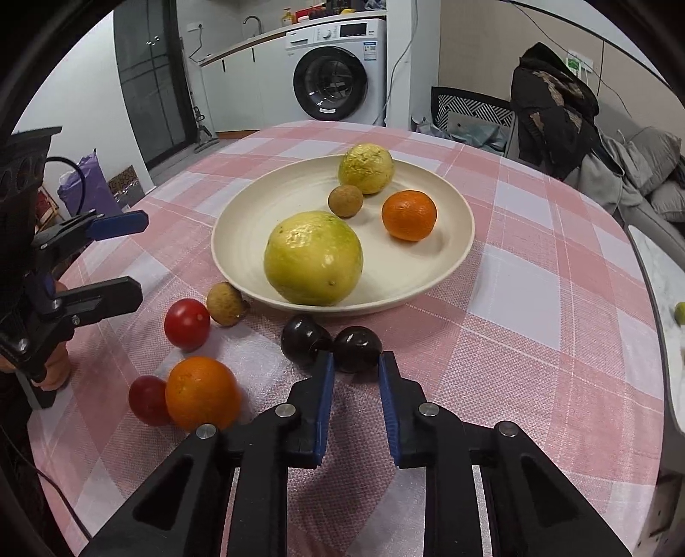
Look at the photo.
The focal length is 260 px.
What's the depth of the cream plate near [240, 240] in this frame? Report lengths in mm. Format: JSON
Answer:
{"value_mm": 199}
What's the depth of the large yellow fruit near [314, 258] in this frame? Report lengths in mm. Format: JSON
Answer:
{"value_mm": 125}
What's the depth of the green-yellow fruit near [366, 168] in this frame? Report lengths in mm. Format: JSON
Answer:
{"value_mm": 209}
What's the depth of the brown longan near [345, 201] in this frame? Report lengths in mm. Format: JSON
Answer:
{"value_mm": 199}
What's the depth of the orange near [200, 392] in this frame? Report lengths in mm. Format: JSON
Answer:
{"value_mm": 100}
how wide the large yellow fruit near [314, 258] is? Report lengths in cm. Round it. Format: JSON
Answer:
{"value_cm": 5}
